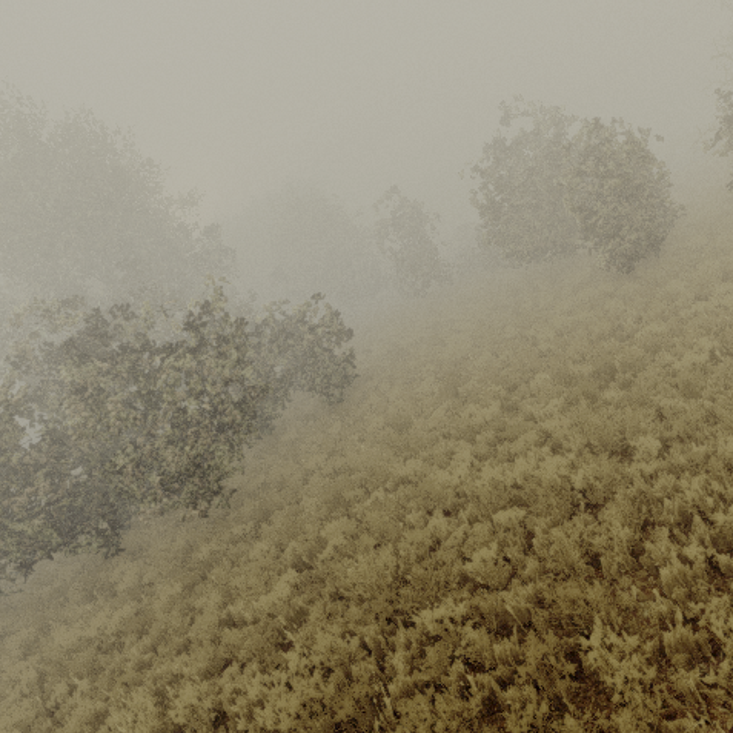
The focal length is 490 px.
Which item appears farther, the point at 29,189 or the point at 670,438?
the point at 29,189

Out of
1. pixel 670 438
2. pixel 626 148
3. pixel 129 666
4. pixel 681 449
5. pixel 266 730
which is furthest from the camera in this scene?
pixel 626 148

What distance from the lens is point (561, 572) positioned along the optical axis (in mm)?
5645

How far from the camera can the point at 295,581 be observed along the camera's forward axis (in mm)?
8098

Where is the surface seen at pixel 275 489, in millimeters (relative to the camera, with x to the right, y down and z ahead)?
(-2311, 3220, 13057)

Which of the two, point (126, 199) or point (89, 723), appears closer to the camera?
point (89, 723)

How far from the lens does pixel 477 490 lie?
7396 mm

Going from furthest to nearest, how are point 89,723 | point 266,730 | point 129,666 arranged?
point 129,666 > point 89,723 > point 266,730

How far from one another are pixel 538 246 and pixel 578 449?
14.8 meters

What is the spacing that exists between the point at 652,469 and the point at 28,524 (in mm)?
13491

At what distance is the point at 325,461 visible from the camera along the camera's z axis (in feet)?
41.8

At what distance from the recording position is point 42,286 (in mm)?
26812

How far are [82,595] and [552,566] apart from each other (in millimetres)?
12019

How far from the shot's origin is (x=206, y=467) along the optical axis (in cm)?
1239

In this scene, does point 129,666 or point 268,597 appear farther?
point 129,666

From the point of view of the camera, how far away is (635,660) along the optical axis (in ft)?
12.8

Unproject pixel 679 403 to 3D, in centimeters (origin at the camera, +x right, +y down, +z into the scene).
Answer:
(498, 59, 737)

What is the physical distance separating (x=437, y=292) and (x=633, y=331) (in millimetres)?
23999

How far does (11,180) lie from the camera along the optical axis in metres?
23.1

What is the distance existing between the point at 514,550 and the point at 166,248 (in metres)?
26.7

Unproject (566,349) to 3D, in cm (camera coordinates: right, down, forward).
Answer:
(512, -43, 1212)

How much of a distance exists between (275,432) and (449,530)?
12.3 metres
